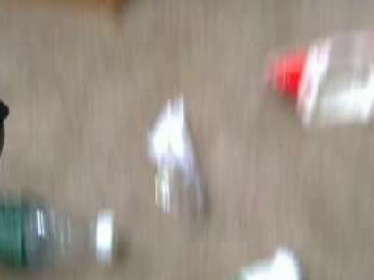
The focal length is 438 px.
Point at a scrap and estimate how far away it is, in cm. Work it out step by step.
Location: (175, 157)
Edges: (166, 102), (184, 214)
Size in pixels = √((184 - 166)² + (214 - 102)²) = 113 px
True size ≈ 14.6 cm
Depth = focal length × true size / size in pixels = 438 × 14.6 / 113 = 56.6 cm
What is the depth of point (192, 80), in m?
0.63
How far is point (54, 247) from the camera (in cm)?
48.2
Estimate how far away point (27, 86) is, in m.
0.69
